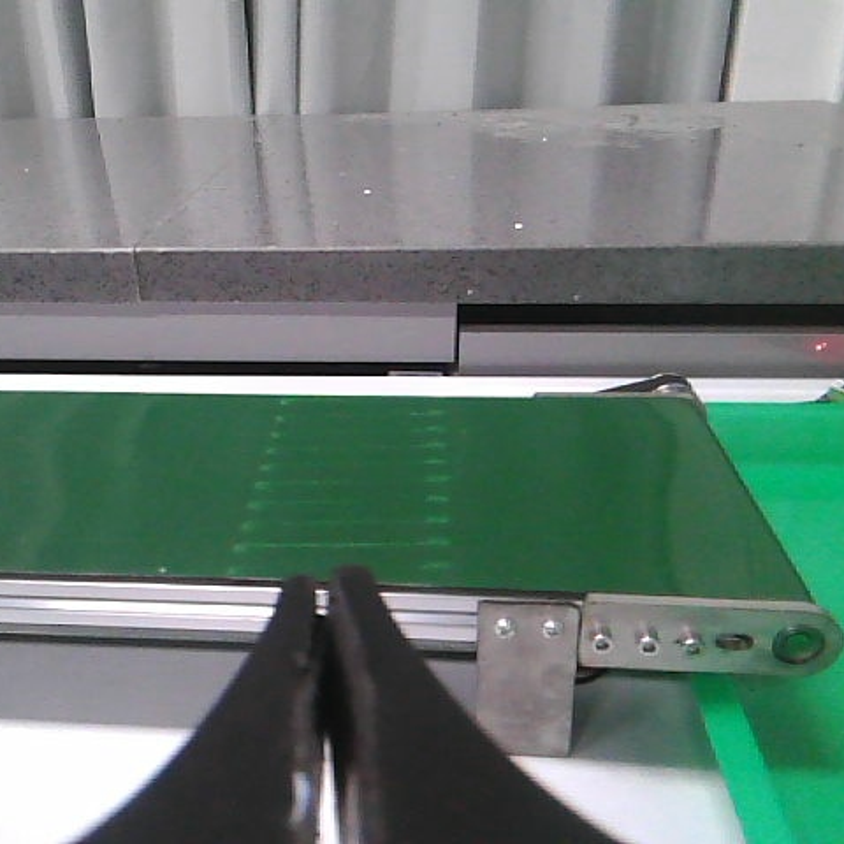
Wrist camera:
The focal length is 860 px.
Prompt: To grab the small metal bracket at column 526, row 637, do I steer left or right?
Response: Right

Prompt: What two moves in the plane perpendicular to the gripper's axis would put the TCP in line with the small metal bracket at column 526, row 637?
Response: Right 2.7 inches; down 4.2 inches

